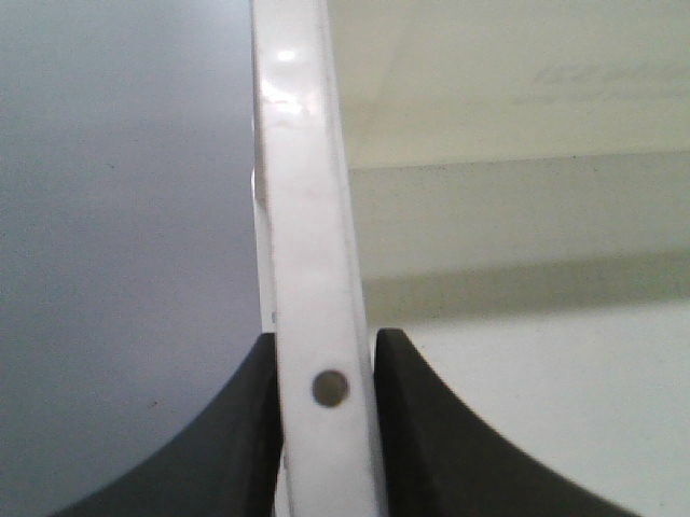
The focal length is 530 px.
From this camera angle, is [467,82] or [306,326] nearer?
[306,326]

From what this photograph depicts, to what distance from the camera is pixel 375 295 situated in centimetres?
31.9

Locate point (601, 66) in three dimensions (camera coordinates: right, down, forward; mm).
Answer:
(131, -82, 261)

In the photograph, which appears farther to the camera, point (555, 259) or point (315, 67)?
point (555, 259)

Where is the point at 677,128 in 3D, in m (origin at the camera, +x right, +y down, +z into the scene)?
(0.223, -0.069, 0.347)

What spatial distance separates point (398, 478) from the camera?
0.092 meters

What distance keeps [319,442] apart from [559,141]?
31.6cm

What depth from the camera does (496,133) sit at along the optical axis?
319 millimetres

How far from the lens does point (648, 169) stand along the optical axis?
0.398 metres

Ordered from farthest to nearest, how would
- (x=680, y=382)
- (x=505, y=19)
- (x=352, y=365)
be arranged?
1. (x=680, y=382)
2. (x=505, y=19)
3. (x=352, y=365)

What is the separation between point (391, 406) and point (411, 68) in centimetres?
17.7

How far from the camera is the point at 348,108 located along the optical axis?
0.265 meters

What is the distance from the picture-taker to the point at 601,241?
358 mm

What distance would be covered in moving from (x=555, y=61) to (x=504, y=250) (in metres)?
0.127

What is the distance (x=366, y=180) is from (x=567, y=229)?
0.456 ft

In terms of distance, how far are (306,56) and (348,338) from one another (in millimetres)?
59

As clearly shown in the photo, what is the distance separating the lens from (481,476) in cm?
6.6

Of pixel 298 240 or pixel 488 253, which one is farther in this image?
pixel 488 253

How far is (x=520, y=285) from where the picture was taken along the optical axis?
1.083 ft

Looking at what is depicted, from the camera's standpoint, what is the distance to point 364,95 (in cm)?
25.4

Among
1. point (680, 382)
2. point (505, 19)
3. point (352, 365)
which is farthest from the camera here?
point (680, 382)

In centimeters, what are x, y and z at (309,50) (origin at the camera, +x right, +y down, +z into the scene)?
(-0.5, -3.8, 11.0)

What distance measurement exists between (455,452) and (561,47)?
219mm
